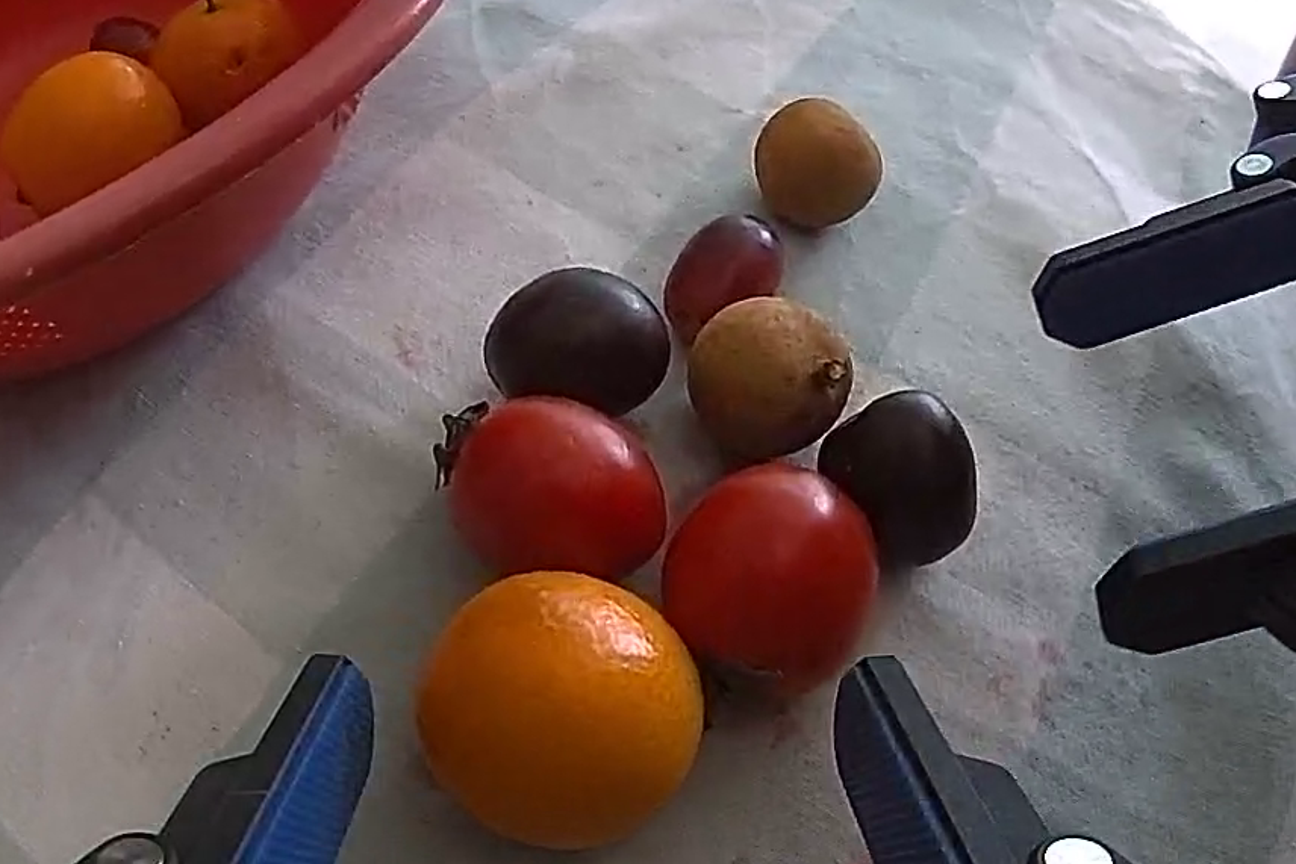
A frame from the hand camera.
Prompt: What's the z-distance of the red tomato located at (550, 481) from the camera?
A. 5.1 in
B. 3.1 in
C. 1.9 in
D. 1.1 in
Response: A

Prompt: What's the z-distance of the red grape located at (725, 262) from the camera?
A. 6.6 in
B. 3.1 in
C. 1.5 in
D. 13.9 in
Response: A

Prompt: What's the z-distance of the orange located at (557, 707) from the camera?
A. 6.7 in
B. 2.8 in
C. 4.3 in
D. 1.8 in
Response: C

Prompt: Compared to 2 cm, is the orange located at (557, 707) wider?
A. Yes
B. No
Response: A

